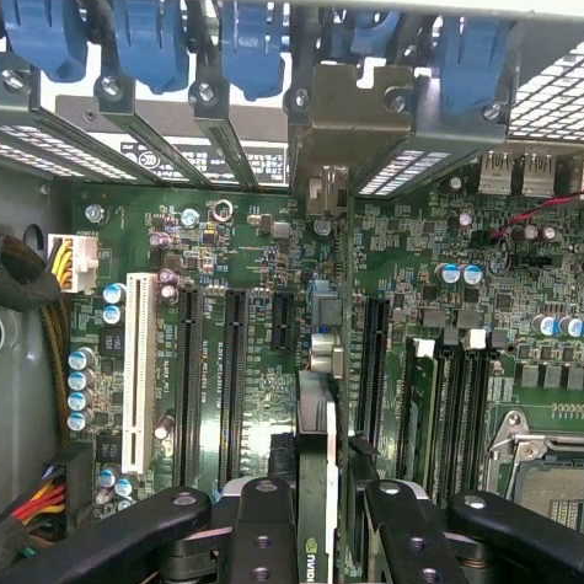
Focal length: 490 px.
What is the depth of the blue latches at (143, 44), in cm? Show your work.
Actual size ≈ 1.2 cm
Edge pixels: (118, 48), (184, 40)
Apparent size = √((184 - 118)² + (48 - 40)²) = 66 px
Depth = focal length · actual size / apparent size = 490 · 1.2 / 66 = 8.9 cm
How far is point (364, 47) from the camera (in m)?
0.10
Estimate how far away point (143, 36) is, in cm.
8.7
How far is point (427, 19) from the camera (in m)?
0.09
